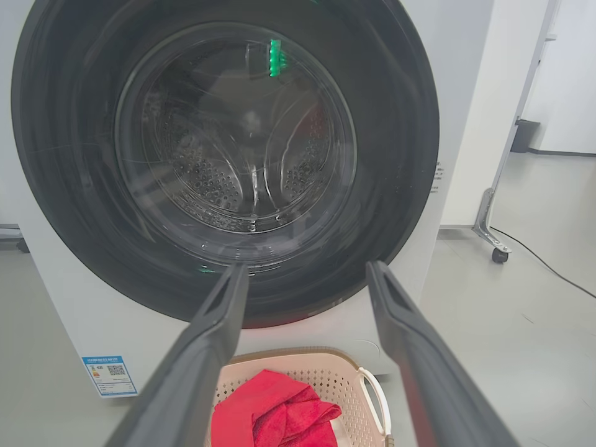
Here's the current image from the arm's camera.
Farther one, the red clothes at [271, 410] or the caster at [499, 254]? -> the caster
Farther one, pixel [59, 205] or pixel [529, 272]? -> pixel [529, 272]
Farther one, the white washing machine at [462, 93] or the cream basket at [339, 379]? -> the cream basket
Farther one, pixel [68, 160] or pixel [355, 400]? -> pixel [355, 400]
